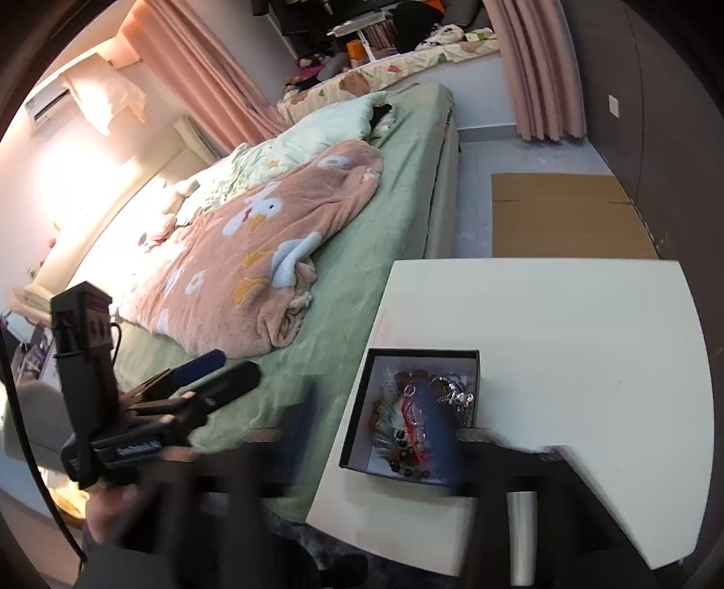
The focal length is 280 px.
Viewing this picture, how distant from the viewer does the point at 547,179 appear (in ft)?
3.220

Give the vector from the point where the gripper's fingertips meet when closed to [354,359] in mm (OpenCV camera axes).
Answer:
(-15, 23, 218)

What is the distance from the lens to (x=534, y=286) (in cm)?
28.7

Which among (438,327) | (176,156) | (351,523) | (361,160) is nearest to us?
(351,523)

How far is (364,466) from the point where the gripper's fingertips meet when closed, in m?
0.159

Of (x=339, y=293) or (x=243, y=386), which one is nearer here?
(x=243, y=386)

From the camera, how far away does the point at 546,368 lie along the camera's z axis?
9.22 inches

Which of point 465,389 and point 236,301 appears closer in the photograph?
point 465,389

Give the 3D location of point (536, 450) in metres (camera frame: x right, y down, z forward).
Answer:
(0.154, 0.125, 0.196)

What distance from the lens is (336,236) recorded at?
519 mm

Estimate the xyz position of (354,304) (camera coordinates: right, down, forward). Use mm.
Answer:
(-17, -11, 398)

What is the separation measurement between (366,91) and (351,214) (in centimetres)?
135.5

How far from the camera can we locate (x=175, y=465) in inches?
2.39

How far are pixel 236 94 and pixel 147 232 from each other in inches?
42.92

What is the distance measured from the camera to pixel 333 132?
2.370ft

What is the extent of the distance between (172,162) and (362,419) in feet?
7.950

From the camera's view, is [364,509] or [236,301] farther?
[236,301]

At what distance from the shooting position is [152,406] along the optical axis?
0.121m

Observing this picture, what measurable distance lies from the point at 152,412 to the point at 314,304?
0.322m

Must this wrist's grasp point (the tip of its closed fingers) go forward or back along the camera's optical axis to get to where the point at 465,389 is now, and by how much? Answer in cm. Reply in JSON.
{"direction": "forward", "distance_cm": 11.1}

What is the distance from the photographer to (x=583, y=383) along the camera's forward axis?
8.10 inches

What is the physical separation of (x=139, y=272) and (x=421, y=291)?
1.490 m

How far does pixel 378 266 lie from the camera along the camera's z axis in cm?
42.6

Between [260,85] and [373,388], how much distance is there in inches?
86.72

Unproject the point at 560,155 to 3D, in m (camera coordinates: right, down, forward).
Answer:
(1.028, -0.824, 1.032)

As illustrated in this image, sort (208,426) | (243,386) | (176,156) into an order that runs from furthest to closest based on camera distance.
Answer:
(176,156)
(208,426)
(243,386)

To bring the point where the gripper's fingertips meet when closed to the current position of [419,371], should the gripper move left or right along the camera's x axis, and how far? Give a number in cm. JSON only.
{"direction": "right", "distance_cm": 5.2}
